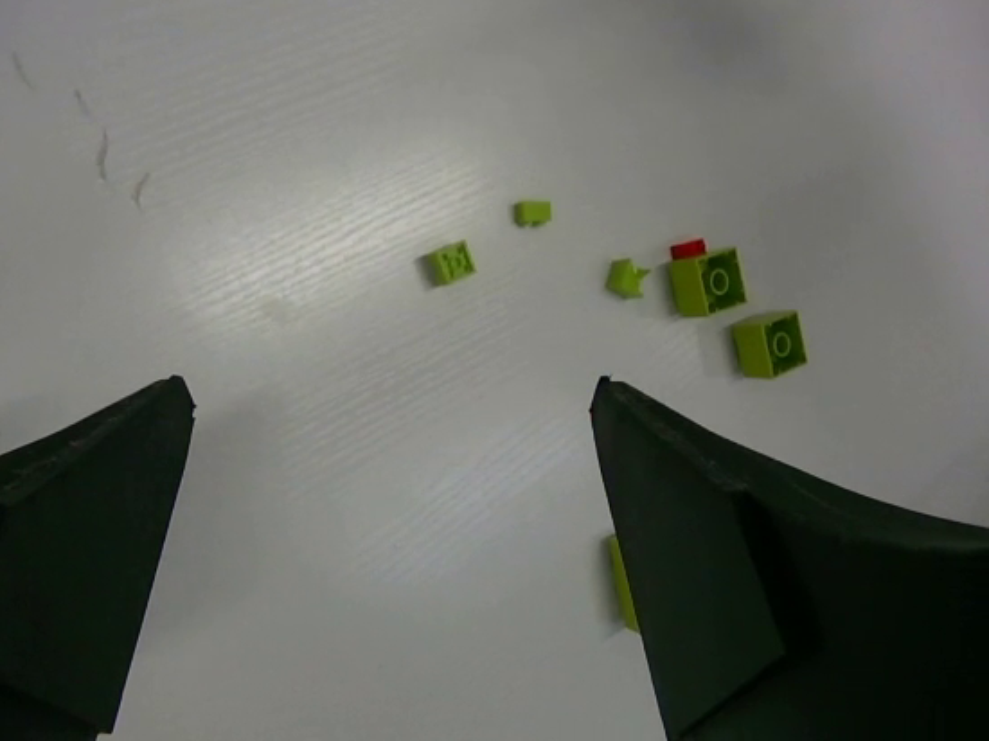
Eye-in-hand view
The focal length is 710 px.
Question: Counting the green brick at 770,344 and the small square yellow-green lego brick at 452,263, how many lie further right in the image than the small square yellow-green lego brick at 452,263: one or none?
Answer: one

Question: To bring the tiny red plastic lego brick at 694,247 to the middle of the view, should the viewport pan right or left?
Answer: right

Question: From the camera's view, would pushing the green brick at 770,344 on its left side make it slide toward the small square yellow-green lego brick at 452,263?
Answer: no

